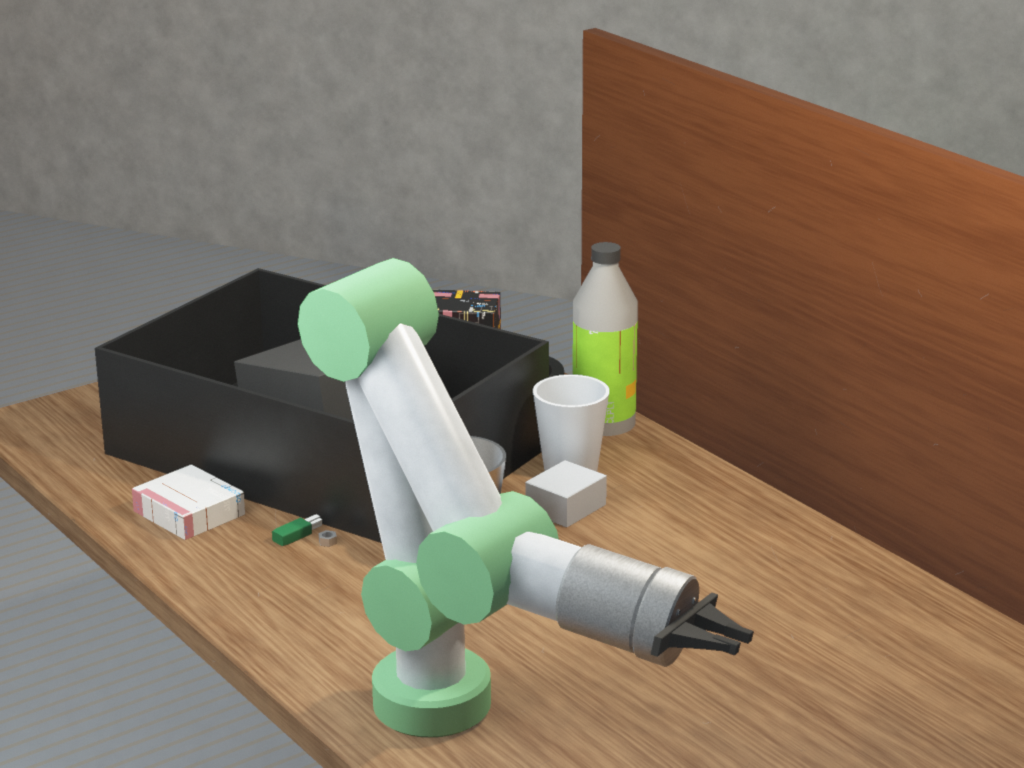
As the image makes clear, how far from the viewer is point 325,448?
205.6 centimetres

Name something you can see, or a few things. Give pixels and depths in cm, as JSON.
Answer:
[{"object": "box", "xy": [568, 492], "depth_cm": 208.1}, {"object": "cup", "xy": [571, 419], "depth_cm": 212.9}]

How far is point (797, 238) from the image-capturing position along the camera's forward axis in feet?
7.95

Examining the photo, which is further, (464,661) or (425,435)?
(464,661)

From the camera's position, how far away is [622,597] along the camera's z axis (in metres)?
1.56

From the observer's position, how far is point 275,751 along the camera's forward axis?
321.1cm

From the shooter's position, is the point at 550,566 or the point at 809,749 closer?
the point at 550,566

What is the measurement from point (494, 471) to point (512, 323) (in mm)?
2706

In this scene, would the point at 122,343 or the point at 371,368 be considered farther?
the point at 122,343

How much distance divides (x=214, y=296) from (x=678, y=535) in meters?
0.59

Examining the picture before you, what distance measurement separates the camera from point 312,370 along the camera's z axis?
6.898 ft

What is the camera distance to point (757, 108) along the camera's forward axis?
2424 mm

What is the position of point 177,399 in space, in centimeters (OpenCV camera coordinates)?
(-33.2, 1.5, 214.7)

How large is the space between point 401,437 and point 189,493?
0.52m

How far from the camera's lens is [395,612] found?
172.8 centimetres

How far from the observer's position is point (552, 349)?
4.55 m

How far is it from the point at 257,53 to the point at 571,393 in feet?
9.39

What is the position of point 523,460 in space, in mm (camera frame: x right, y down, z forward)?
(12, 78, 2206)
